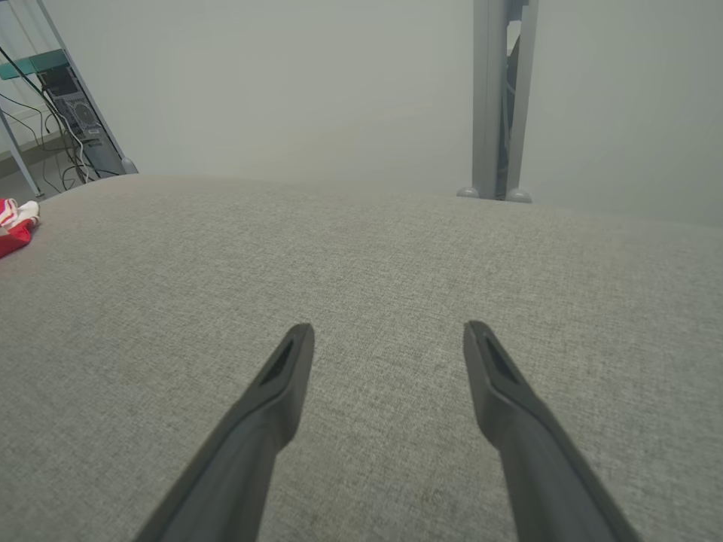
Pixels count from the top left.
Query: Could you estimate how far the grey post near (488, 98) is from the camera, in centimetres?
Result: 51.9
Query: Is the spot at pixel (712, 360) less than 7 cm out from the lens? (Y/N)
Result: N.
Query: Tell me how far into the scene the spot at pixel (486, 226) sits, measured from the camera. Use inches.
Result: 10.3
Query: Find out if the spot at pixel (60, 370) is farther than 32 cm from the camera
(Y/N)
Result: N.
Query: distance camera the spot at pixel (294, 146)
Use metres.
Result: 0.740
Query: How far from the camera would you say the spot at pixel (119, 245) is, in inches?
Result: 12.2
